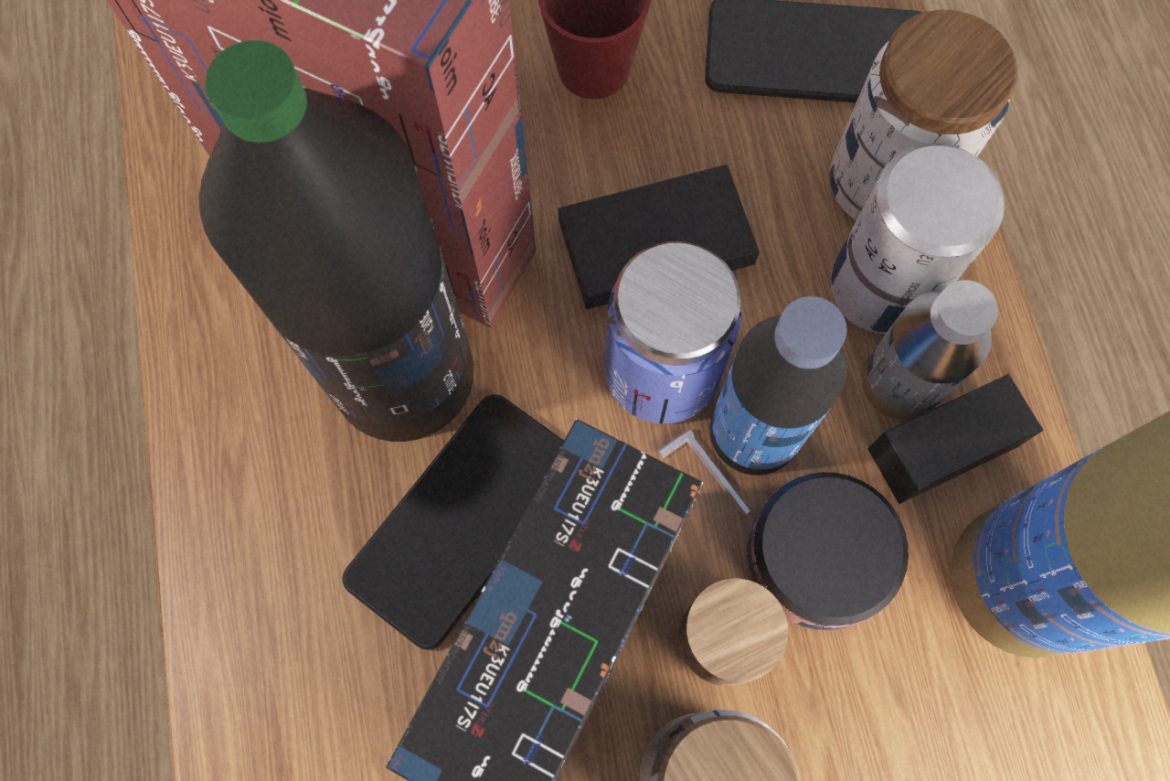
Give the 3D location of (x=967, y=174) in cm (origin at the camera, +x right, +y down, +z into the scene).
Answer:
(19.9, -11.3, 56.1)

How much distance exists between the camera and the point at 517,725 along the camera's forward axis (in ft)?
1.357

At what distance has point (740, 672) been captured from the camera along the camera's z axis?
552 millimetres

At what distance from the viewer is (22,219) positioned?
173.2 centimetres

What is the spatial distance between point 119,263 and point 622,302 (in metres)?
1.397

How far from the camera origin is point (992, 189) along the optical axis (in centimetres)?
55.8

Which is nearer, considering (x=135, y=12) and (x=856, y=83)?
(x=135, y=12)

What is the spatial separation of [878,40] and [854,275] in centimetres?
19.7

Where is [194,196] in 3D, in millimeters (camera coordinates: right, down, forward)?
(-252, -125, 694)

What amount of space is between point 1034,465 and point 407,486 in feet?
1.220

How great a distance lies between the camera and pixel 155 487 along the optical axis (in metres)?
0.636

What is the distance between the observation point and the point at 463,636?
0.424m

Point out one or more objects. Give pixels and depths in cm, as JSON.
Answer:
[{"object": "can", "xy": [828, 550], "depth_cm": 58.9}, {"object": "phone", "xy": [795, 48], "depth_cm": 71.7}]

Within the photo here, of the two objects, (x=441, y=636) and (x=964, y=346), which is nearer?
(x=964, y=346)

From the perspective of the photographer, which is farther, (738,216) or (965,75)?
(738,216)

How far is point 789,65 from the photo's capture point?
0.713 m

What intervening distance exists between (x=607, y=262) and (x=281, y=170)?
0.299 metres

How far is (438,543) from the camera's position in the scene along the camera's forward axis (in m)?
0.618
